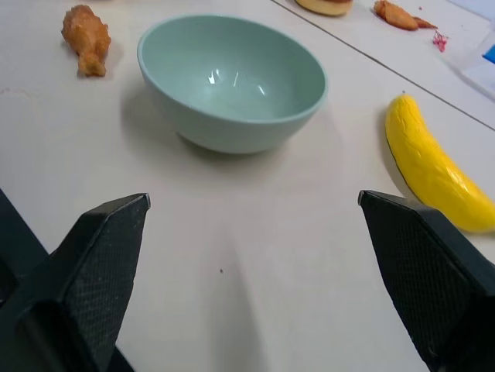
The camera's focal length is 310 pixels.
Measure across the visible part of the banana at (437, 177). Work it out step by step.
True span ≈ 12.6 cm
Edges: (387, 111), (479, 232)
Apparent span = sqrt((479 - 387)^2 + (232 - 111)^2) = 152 px
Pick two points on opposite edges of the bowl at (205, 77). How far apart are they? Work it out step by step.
True span ≈ 11.8 cm
Edges: (138, 56), (315, 112)
Apparent span = sqrt((315 - 138)^2 + (112 - 56)^2) = 186 px
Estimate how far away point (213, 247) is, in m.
0.185
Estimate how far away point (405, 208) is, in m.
0.077
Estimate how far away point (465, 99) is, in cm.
37.0
